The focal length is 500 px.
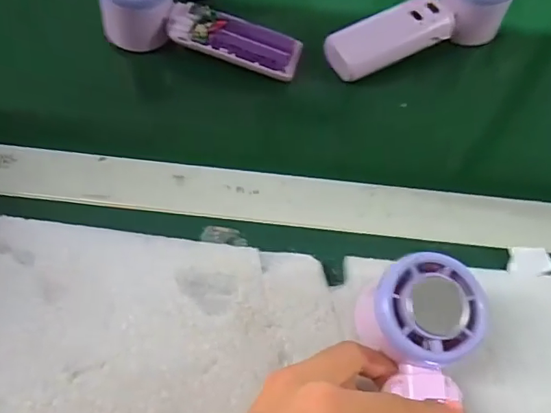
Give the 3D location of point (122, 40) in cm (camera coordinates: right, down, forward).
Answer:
(-12.6, -13.7, 41.3)

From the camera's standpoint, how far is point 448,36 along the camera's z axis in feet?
1.400

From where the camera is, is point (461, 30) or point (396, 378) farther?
point (461, 30)

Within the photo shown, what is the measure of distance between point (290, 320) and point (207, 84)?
261 mm

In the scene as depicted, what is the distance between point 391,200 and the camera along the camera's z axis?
14.38 inches

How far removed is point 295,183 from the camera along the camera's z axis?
0.360m

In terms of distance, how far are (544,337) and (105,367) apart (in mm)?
260

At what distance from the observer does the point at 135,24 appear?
15.79 inches

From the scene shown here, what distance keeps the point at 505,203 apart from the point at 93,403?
0.299 metres

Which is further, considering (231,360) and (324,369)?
(231,360)

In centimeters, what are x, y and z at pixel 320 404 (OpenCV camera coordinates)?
(1.8, 8.3, 20.9)

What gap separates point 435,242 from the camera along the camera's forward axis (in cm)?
34.3

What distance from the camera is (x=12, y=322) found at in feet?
0.930

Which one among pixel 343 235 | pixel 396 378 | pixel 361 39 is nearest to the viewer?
pixel 396 378

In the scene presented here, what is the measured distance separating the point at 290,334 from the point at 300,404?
8.2cm

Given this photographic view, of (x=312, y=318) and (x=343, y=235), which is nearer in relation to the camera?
(x=312, y=318)

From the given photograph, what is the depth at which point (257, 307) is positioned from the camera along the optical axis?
301 mm

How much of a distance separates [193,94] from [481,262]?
29.8 centimetres

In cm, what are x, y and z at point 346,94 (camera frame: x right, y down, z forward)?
(6.5, -10.5, 47.2)

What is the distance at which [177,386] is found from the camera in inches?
10.87

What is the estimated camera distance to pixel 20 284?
0.296m

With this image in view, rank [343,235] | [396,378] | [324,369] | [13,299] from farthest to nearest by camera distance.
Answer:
[343,235] → [13,299] → [396,378] → [324,369]

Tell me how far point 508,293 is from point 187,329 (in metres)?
0.202
